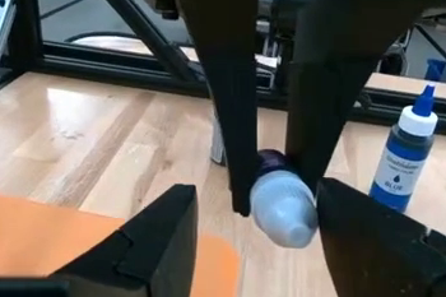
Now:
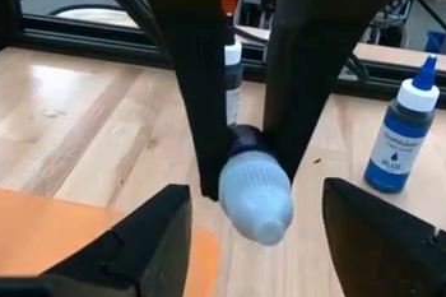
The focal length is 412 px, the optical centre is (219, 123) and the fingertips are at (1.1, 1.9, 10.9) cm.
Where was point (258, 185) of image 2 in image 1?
[288, 198]
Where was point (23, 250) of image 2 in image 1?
[50, 258]
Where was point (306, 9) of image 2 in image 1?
[325, 47]
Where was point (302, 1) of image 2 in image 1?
[321, 41]
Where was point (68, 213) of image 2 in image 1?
[92, 225]
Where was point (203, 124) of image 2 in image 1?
[236, 147]
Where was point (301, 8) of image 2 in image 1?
[320, 46]
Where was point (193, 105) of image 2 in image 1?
[228, 130]
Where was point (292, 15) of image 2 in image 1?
[312, 52]
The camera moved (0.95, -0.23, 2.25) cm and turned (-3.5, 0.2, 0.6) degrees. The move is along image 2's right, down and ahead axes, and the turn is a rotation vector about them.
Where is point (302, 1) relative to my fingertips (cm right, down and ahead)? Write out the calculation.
In image 1: (321, 41)
Lens distortion: small
Without the rotation = (321, 41) rotated by (3.5, -0.2, -0.6) degrees = (320, 13)
Parallax in x = 320 - 302 = 18 px
Pixels from centre = 320 - 219 = 101 px
Depth = (focal length × move right - pixels from centre × move ahead) / parallax = (412 × 0.95 - 101 × 2.25) / 18 = (391.4 - 227.25) / 18 = 164.15 / 18 = 9.1 cm
Right of the camera = (x - centre x) × depth / focal length = (302 - 219) × 9.1 / 412 = 1.8 cm
Down from the camera = (y - centre y) × depth / focal length = (1 - 123) × 9.1 / 412 = -2.7 cm
Offset = (right, down, depth) - fingertips = (1.8, -2.7, 9.1) - (1.1, 1.9, 10.9) = (0.7, -4.6, -1.8) cm
Between the fingers? no
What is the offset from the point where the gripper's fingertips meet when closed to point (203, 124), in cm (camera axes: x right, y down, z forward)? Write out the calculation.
In image 1: (236, 147)
Lens distortion: small
Without the rotation = (236, 147) rotated by (3.5, -0.2, -0.6) degrees = (235, 122)
Parallax in x = 235 - 203 = 32 px
Pixels from centre = 235 - 219 = 16 px
Depth = (focal length × move right - pixels from centre × move ahead) / parallax = (412 × 0.95 - 16 × 2.25) / 32 = (391.4 - 36) / 32 = 355.4 / 32 = 11.1 cm
Right of the camera = (x - centre x) × depth / focal length = (203 - 219) × 11.1 / 412 = -0.4 cm
Down from the camera = (y - centre y) × depth / focal length = (124 - 123) × 11.1 / 412 = 0.0 cm
Offset = (right, down, depth) - fingertips = (-0.4, 0.0, 11.1) - (1.1, 1.9, 10.9) = (-1.5, -1.9, 0.2) cm
Between the fingers? maybe
